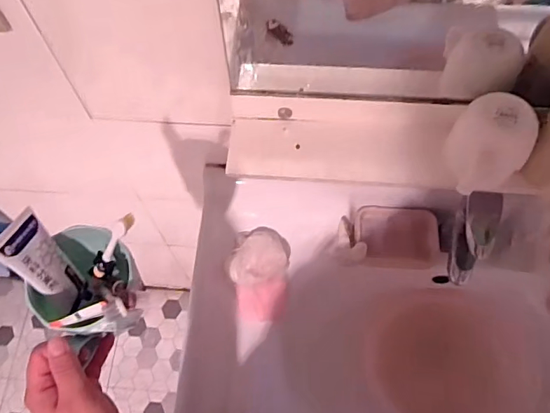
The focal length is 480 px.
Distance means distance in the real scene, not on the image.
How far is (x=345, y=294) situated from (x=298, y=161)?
0.919ft

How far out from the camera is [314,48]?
1.025 meters

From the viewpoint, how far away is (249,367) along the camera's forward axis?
0.718 metres

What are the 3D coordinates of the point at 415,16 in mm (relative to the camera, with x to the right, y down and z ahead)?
(281, -378, 967)

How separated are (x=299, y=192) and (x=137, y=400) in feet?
3.065

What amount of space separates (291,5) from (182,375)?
30.56 inches

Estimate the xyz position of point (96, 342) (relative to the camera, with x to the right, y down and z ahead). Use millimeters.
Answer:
(-171, 130, 450)

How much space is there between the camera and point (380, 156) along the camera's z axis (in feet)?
2.014

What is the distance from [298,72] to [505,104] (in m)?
0.276

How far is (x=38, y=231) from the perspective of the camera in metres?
0.391

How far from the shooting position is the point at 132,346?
4.717 ft

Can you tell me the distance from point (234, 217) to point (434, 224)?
0.330 metres

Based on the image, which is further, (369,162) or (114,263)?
(369,162)

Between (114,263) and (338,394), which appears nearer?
(114,263)

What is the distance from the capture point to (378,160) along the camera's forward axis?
0.612 metres

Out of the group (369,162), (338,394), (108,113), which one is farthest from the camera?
(338,394)

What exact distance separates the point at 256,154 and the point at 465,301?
0.430 meters

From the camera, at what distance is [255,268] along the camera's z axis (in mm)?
742

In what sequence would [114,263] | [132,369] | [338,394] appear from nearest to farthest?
1. [114,263]
2. [338,394]
3. [132,369]

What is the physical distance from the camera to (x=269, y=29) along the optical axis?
1.024 m

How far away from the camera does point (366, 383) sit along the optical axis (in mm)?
761

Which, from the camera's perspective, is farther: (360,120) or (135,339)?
(135,339)

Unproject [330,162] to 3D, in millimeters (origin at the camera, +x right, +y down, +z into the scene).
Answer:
(72, -57, 619)
